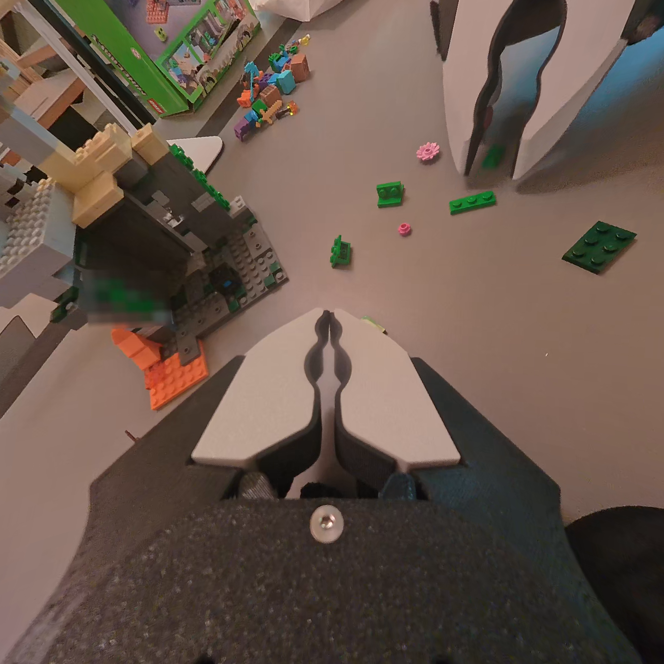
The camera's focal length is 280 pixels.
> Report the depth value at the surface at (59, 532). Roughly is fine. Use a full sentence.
Relative to the camera, the surface at (59, 532) sits at a depth of 19 cm.
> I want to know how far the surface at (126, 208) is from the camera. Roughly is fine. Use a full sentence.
From where the picture was taken, the surface at (126, 208) is about 19 cm away.
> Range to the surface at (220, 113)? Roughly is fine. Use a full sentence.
The surface at (220, 113) lies at roughly 36 cm from the camera.
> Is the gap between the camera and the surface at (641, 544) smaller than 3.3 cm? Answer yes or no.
no
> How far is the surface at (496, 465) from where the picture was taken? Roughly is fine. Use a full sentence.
The camera sees the surface at (496, 465) at a depth of 6 cm.
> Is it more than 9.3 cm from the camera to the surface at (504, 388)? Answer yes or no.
yes
